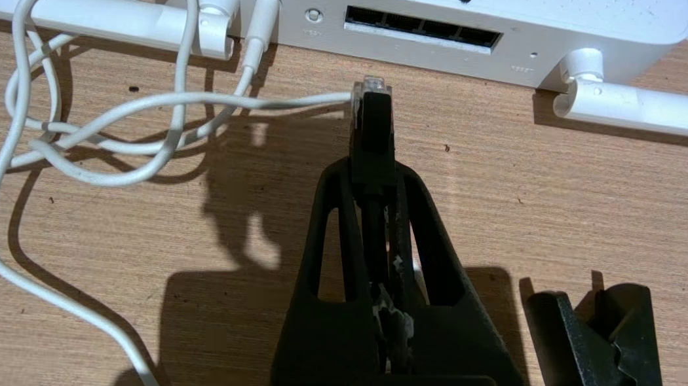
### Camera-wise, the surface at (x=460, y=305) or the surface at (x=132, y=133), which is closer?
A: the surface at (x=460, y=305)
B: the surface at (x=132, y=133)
A

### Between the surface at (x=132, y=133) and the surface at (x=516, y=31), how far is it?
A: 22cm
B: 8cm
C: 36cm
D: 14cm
D

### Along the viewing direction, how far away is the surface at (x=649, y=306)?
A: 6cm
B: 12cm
B

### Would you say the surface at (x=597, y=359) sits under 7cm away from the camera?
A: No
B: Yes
A

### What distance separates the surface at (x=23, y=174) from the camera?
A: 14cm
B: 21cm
A

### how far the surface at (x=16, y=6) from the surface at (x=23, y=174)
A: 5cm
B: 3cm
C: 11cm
A

